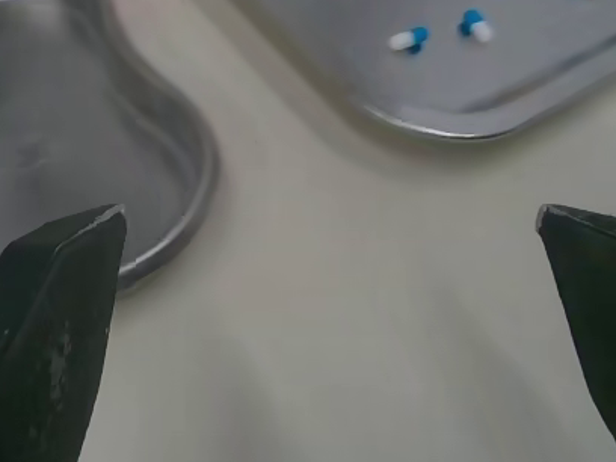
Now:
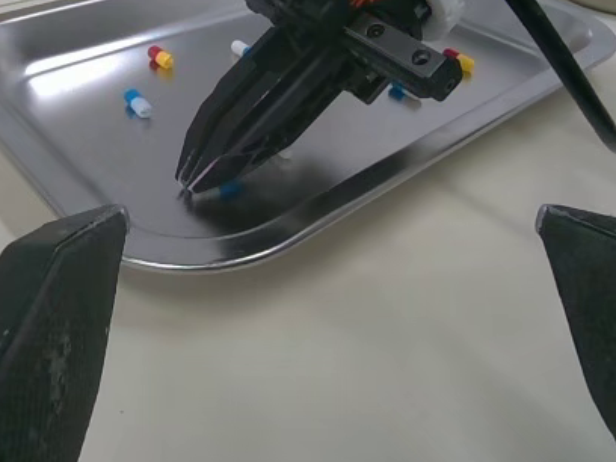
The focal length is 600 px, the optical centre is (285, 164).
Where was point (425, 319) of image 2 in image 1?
[604, 202]
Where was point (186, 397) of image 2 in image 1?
[428, 233]
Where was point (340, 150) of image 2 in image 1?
[526, 43]
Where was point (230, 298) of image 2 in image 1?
[451, 162]
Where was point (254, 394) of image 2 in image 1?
[477, 239]
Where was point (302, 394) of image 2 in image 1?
[512, 244]
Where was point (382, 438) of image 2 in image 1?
hidden
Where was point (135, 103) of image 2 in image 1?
out of view
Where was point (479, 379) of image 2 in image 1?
out of view
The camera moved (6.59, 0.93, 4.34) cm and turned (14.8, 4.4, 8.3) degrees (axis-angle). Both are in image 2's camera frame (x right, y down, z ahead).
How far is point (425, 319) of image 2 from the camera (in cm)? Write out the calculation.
In image 1: (604, 202)
Lens distortion: small
With the camera's turn undone = (604, 202) rotated by (-14.8, -4.4, -8.3) degrees = (572, 314)
Shift in x = 572 − 425 = 147 px
Pixels from centre = 572 − 285 = 287 px
Depth = (focal length × move right − pixels from centre × move ahead) / shift = (600 × 6.59 − 287 × 4.34) / 147 = (3954 − 1245.58) / 147 = 2708.42 / 147 = 18.4 cm
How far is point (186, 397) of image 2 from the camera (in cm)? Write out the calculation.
In image 1: (428, 233)
Lens distortion: small
With the camera's turn undone = (428, 233) rotated by (-14.8, -4.4, -8.3) degrees = (408, 376)
Shift in x = 408 − 186 = 222 px
Pixels from centre = 408 − 285 = 123 px
Depth = (focal length × move right − pixels from centre × move ahead) / shift = (600 × 6.59 − 123 × 4.34) / 222 = (3954 − 533.82) / 222 = 3420.18 / 222 = 15.4 cm
